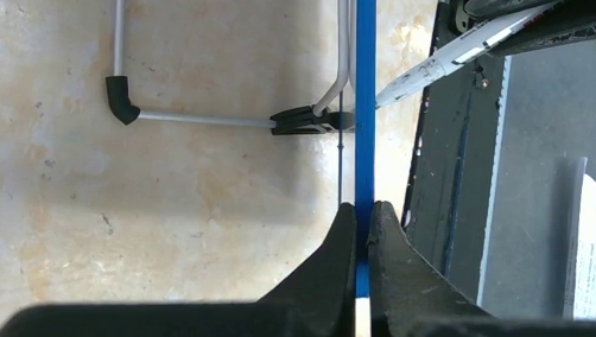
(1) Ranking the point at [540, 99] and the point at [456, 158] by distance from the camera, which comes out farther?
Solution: the point at [540, 99]
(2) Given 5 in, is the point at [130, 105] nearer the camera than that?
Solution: no
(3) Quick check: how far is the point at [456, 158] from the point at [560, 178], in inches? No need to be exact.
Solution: ~9 in
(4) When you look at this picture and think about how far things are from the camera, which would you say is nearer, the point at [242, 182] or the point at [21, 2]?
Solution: the point at [21, 2]
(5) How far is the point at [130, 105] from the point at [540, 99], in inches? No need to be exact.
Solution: ~19 in
